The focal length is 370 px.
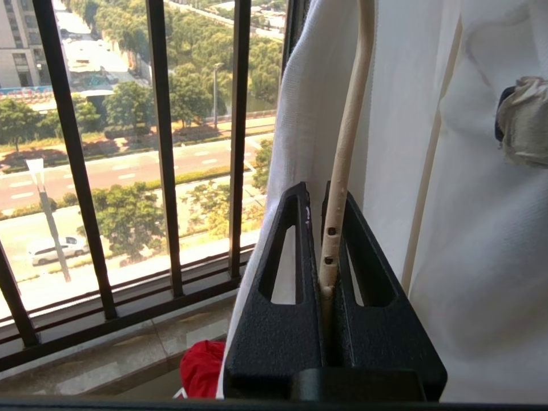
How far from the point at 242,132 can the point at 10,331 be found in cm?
51.7

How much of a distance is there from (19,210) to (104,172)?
12.3 cm

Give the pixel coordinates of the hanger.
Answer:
(342, 148)

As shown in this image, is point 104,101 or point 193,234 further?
point 193,234

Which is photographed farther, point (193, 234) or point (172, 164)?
point (193, 234)

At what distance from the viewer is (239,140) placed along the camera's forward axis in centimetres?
64.1

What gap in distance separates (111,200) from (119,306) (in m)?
0.237

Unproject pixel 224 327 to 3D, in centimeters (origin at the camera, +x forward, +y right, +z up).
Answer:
(76.1, -10.2, -25.2)

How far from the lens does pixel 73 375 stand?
0.646m

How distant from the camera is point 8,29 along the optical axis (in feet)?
1.369

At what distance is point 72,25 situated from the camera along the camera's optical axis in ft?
1.458

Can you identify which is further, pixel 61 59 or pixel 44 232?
pixel 44 232

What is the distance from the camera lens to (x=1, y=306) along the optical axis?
23.51 inches

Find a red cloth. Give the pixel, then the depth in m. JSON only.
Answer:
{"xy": [202, 368], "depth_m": 0.576}

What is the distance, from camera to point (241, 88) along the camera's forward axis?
59.9cm

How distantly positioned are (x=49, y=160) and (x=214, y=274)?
1.336 feet

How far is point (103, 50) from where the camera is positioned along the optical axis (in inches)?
18.70

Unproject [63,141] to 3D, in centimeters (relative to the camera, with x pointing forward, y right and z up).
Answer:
(50.7, -28.5, 8.7)

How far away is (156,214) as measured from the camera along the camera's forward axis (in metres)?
0.652
